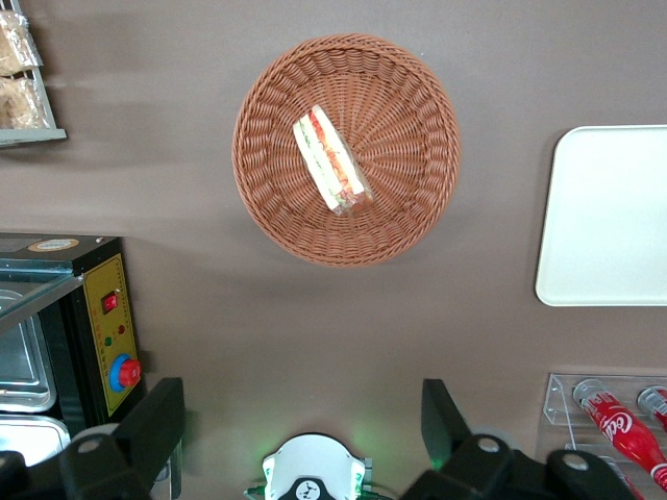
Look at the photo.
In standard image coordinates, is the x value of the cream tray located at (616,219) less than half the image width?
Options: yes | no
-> no
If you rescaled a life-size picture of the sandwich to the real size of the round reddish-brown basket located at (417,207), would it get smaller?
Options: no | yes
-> no
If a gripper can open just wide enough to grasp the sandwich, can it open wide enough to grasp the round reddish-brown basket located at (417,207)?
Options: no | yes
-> no
